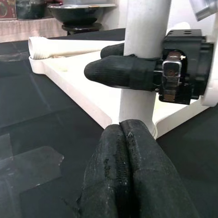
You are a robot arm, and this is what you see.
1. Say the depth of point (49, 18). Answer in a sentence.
In camera coordinates, point (49, 18) has a depth of 120.7 cm.
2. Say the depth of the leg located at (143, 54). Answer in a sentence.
In camera coordinates, the leg located at (143, 54) has a depth of 14.4 cm.
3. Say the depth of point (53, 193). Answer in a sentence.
In camera coordinates, point (53, 193) has a depth of 17.8 cm.
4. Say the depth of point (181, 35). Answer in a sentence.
In camera coordinates, point (181, 35) has a depth of 13.4 cm.
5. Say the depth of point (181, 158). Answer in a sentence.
In camera coordinates, point (181, 158) has a depth of 22.1 cm.
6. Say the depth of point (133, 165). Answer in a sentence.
In camera coordinates, point (133, 165) has a depth of 6.4 cm.
